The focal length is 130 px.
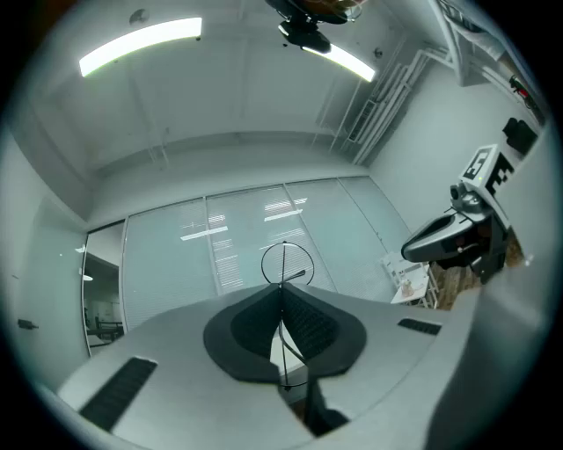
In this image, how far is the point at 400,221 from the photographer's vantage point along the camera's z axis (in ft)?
7.060

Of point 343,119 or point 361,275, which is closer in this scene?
point 361,275

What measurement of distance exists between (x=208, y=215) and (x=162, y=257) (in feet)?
2.233

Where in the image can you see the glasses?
(286,264)

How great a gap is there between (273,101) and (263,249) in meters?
2.276

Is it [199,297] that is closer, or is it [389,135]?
[199,297]

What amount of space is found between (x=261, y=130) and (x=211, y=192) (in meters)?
1.460

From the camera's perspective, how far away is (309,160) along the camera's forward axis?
2.367m

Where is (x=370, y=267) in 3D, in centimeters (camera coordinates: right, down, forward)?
(116.9, 58.5, 150.6)

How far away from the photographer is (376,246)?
5.590 feet

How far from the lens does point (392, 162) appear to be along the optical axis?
2203 mm

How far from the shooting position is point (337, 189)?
213.8 centimetres

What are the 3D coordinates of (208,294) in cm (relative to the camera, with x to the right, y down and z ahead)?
(-67.2, 65.5, 103.1)

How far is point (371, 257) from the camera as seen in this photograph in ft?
5.226

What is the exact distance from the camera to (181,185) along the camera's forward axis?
1.512 m

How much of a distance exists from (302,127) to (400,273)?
9.903 feet

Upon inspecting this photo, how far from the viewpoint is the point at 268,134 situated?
2.319m

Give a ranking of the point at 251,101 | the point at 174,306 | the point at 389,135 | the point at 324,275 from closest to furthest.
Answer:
the point at 174,306, the point at 324,275, the point at 251,101, the point at 389,135
